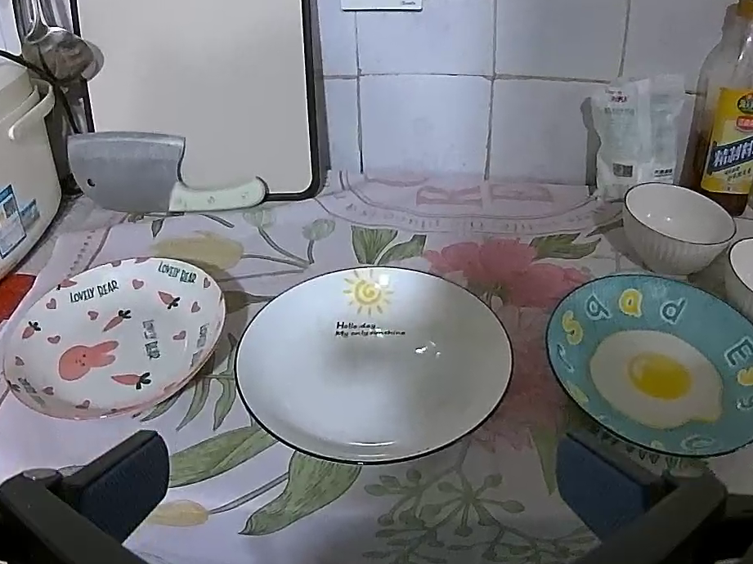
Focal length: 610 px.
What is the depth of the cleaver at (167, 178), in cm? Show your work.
Physical span ≈ 9.1 cm
Opposite edges: (167, 134), (167, 212)
Span in pixels = 212 - 134 = 78 px
Distance from the camera = focal length · physical span / span in pixels = 610 · 9.1 / 78 = 71.2 cm
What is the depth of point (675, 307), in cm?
49.1
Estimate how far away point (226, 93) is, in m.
0.64
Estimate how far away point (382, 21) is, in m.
0.62
